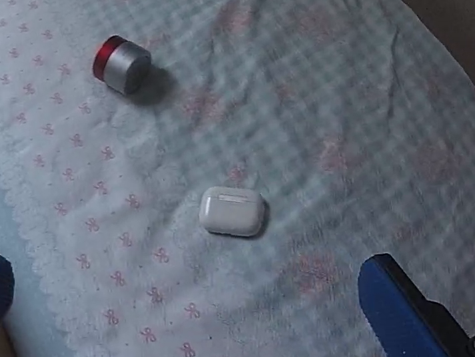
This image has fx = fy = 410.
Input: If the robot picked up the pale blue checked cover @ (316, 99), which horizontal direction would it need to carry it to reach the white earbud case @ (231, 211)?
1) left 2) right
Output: 1) left
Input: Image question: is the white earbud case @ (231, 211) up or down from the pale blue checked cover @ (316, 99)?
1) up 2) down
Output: 2) down
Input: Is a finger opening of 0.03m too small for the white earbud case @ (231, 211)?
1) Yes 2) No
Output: 1) Yes
